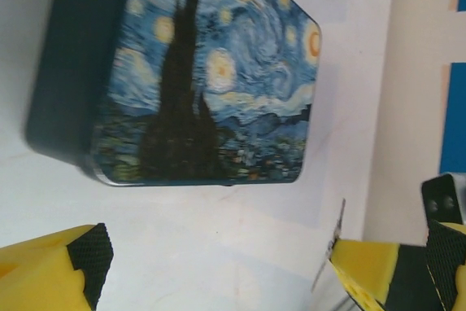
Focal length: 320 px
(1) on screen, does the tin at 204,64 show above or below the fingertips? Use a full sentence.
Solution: In the photo, the tin at 204,64 is above the fingertips.
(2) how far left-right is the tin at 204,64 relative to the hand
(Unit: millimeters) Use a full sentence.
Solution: With respect to the gripper tips, the lateral displacement of the tin at 204,64 is 30 millimeters left.
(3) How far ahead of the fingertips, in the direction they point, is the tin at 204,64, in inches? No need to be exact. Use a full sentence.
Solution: Projected onto the approach axis, the distance from the fingertips to the tin at 204,64 comes to 3 inches.
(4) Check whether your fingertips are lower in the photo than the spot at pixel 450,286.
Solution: No.
